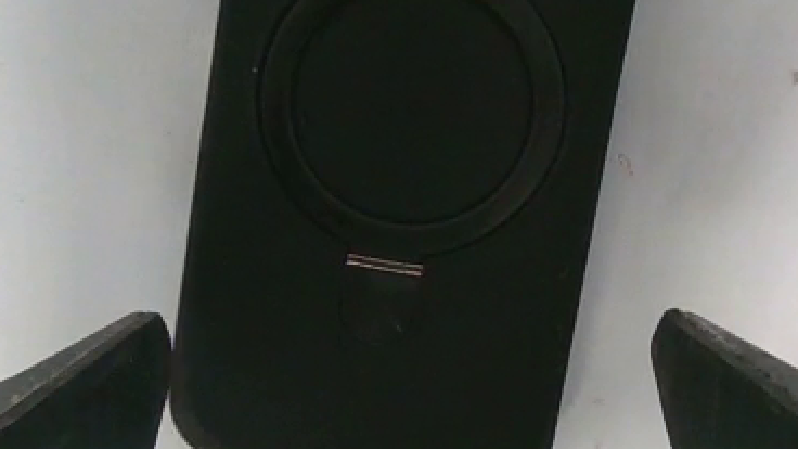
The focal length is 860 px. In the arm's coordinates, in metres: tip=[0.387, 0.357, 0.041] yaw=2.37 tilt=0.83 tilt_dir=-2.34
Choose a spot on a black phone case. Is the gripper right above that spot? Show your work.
Black phone case: pixel (421, 22)
Going straight down, the gripper lands at: (404, 307)
Gap right in the picture ~ 0.004 m
Gap up in the picture ~ 0.054 m
Picture right, in the arm's axes = (cos(yaw), sin(yaw)) = (cos(2.37), sin(2.37)) = (-0.717, 0.697)
Picture up, in the arm's axes = (-sin(yaw), cos(yaw)) = (-0.697, -0.717)
Move = gap right * picture right + gap up * picture up = 0.004 * (-0.717, 0.697) + 0.054 * (-0.697, -0.717) = (-0.041, -0.036) m
Goal = tip + move = (0.387, 0.357) + (-0.041, -0.036) = (0.346, 0.321) m
Length of the move = sqrt((-0.041)**2 + (-0.036)**2) = 0.055 m
Lined up (within 0.02 m)? 0.055 >= 0.02, so no
